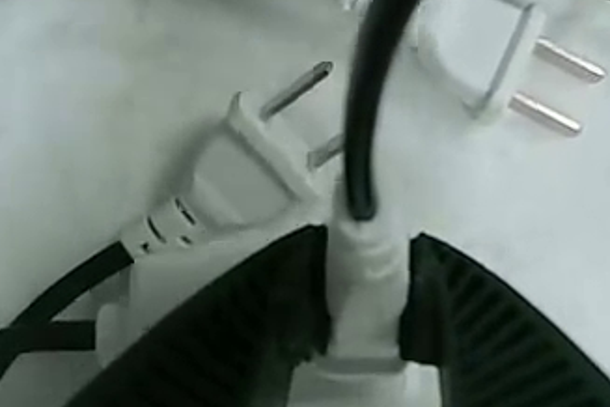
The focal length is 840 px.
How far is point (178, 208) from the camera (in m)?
0.163
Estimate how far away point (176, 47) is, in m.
0.174
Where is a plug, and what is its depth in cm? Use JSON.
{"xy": [476, 43], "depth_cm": 16.6}
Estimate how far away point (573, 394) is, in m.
0.097
